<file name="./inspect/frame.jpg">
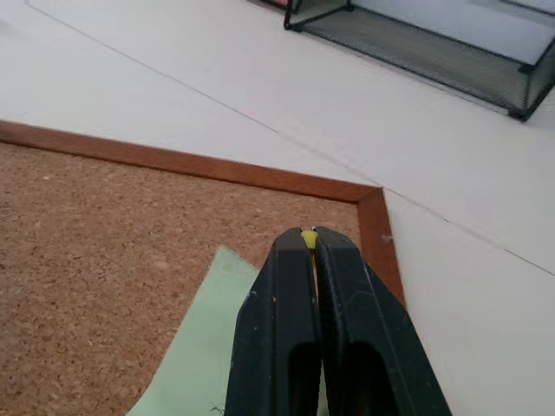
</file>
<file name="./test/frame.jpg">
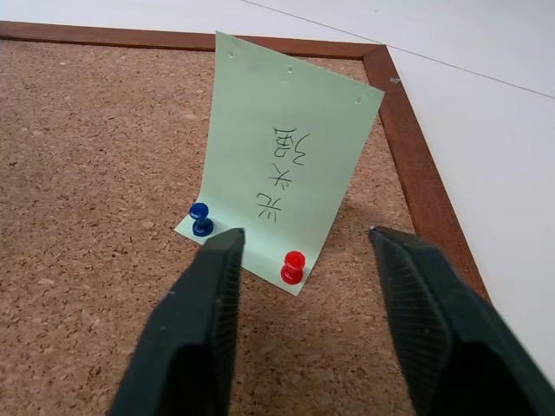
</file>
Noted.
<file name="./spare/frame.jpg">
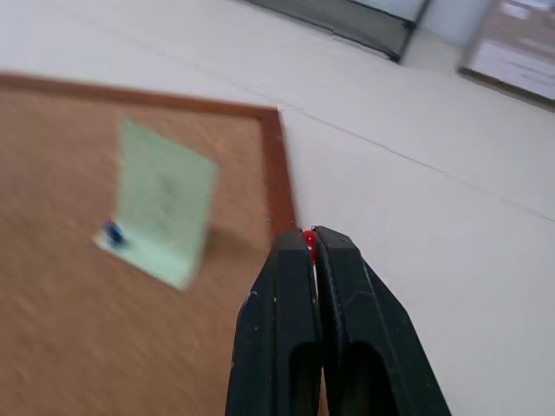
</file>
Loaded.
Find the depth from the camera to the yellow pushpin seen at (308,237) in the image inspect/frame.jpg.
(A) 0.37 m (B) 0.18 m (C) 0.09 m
(C)
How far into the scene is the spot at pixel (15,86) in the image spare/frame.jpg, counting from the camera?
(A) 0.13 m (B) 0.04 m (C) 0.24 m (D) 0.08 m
(C)
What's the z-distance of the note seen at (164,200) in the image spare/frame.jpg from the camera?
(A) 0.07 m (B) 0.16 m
(B)
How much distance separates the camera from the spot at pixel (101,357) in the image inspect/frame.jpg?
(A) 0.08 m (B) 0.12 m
(B)
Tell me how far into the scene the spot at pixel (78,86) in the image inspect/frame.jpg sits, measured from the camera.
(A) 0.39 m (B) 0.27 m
(B)
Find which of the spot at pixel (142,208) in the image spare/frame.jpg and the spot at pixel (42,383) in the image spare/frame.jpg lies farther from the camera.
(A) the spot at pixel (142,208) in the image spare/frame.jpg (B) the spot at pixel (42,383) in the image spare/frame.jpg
(A)
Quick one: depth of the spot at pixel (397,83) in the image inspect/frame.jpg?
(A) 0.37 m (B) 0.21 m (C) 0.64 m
(A)
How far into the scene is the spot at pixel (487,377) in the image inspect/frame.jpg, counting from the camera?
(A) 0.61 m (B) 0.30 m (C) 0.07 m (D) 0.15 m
(D)
